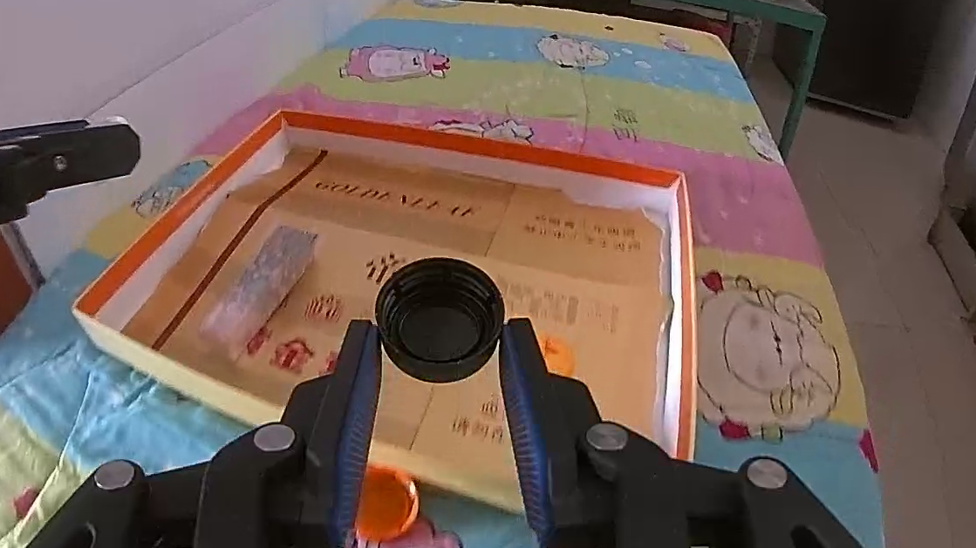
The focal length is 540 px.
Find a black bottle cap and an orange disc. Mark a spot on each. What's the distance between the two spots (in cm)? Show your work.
Black bottle cap: pixel (440, 314), depth ~ 13.0 cm
Orange disc: pixel (385, 504), depth ~ 18.7 cm
Offset across the image ~ 9.6 cm
Depth offset = 18.7 - 13.0 = 5.7 cm
Total distance = sqrt(offset across the image**2 + depth offset**2) = sqrt(9.6**2 + 5.7**2) = 11.2 cm
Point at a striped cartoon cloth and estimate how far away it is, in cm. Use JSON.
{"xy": [535, 77], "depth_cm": 52.8}
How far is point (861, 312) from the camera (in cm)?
89.8
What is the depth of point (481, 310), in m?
0.128
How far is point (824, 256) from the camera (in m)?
1.047
